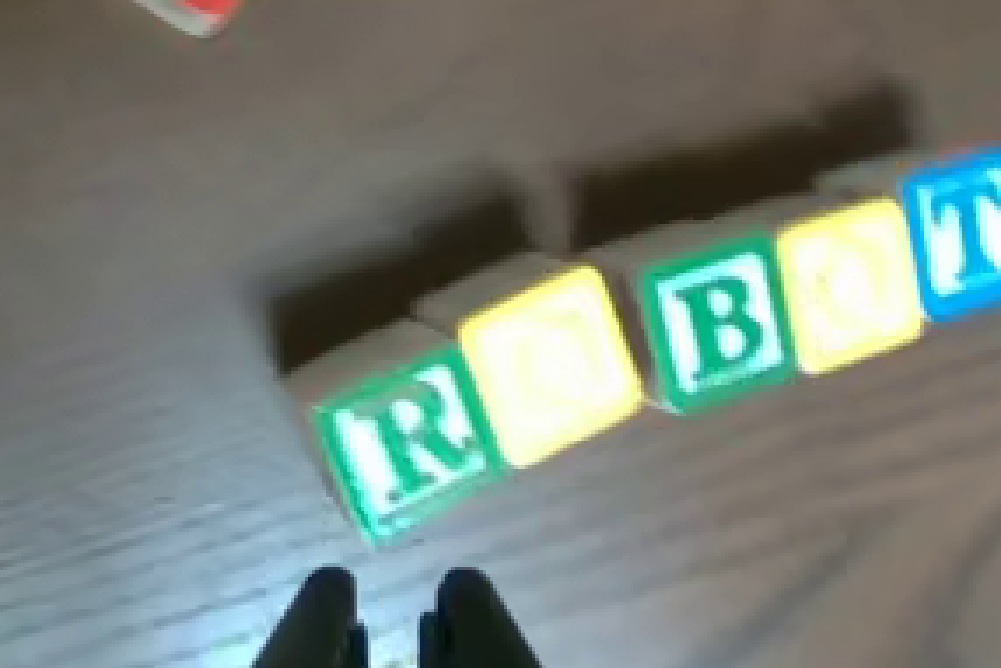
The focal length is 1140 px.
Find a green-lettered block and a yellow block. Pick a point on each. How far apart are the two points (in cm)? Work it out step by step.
Green-lettered block: at (390, 393), depth ≈ 20.2 cm
Yellow block: at (848, 250), depth ≈ 22.6 cm
Difference in the image plane ≈ 9.5 cm
Depth difference = 22.6 − 20.2 = 2.4 cm
Distance = √(difference in the image plane² + depth difference²) = √(9.5² + 2.4²) = 9.8 cm
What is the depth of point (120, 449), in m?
0.220
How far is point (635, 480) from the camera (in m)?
0.251
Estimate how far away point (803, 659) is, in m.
0.266
